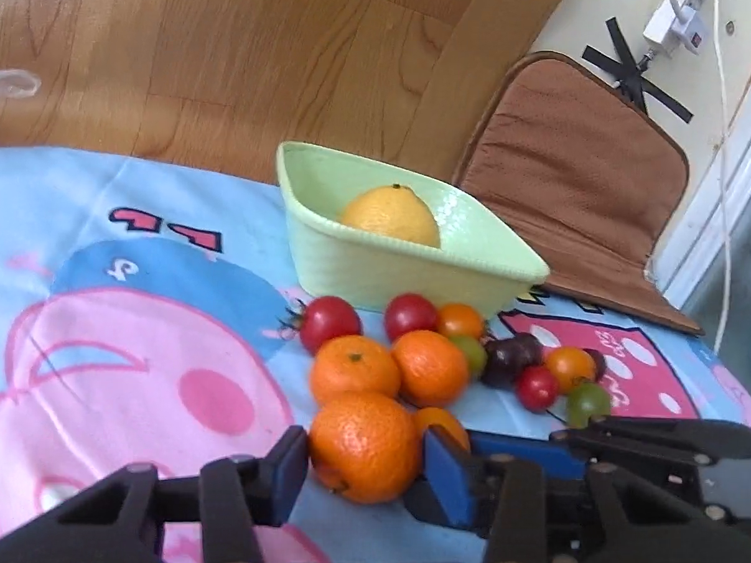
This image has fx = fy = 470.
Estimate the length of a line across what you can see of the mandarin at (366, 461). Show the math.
Actual size ≈ 3.7 cm
Edge pixels: (363, 391), (368, 504)
Apparent size = √((368 − 363)² + (504 − 391)²) = 113 px
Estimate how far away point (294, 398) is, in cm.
19.3
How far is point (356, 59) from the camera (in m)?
0.383
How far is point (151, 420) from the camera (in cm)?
15.5
